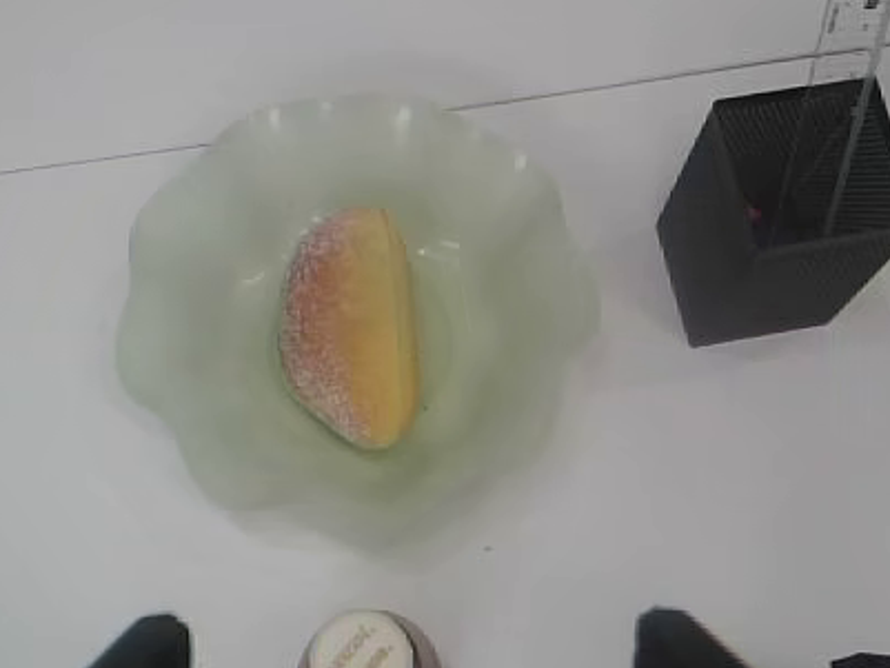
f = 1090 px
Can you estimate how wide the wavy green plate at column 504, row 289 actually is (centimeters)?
21.3 cm
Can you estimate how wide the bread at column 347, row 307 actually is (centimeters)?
6.2 cm
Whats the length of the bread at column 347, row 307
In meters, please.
0.110 m
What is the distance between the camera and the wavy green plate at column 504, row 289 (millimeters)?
538 mm
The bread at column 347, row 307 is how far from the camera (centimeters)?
48.5 cm
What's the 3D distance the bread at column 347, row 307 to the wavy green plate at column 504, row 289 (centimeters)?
9.3 cm
